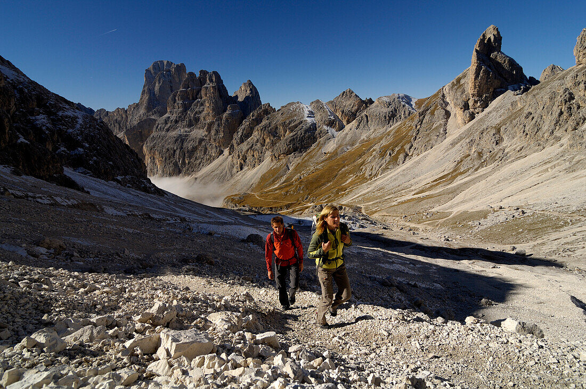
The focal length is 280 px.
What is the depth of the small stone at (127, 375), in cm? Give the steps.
Opposite edges: (116, 373), (138, 373)
Actual size ~ 25.5 cm
Size in pixels = 138 - 116 = 22 px
Distance from the camera = focal length * actual size / size in pixels = 280 * 25.5 / 22 = 324.5 cm
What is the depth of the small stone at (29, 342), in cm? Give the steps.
Opposite edges: (22, 339), (34, 347)
Actual size ~ 17.6 cm
Size in pixels = sqrt((34 - 22)**2 + (347 - 339)**2) = 14 px
Distance from the camera = focal length * actual size / size in pixels = 280 * 17.6 / 14 = 352.0 cm
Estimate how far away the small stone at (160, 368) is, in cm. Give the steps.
Opposite edges: (146, 368), (170, 368)
Actual size ~ 31.3 cm
Size in pixels = 170 - 146 = 24 px
Distance from the camera = focal length * actual size / size in pixels = 280 * 31.3 / 24 = 365.2 cm
